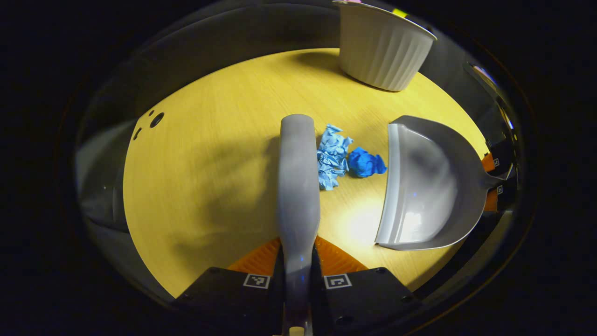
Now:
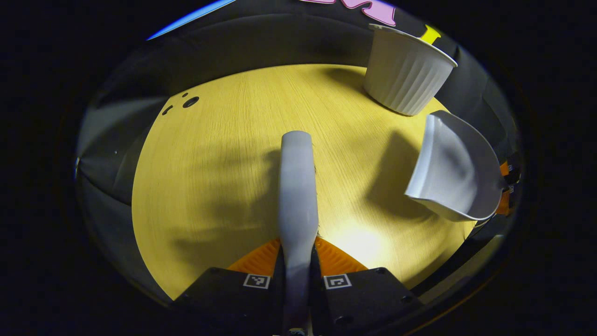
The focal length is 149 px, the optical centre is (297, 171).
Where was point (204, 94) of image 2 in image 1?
[168, 109]
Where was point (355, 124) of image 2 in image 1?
[337, 109]
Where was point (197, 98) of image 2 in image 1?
[162, 114]
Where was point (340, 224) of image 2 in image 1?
[341, 234]
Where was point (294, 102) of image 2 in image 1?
[262, 96]
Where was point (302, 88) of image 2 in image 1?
[271, 79]
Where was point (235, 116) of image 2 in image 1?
[201, 126]
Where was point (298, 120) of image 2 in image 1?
[270, 116]
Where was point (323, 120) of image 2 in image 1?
[299, 111]
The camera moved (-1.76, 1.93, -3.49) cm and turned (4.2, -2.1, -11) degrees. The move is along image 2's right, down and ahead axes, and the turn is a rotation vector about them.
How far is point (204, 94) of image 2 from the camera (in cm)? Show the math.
In image 1: (168, 109)
Lens distortion: too large to triangulate
Depth by eye ≈ 29.8 cm
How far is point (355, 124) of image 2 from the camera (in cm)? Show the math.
In image 1: (337, 109)
Lens distortion: too large to triangulate
Depth by eye ≈ 25.2 cm
